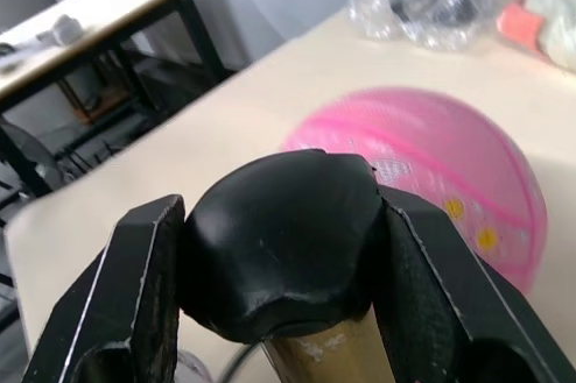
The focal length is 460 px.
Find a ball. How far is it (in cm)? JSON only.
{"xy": [430, 146], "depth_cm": 22.7}
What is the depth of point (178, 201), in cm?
9.4
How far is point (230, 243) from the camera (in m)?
0.079
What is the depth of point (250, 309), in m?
0.072
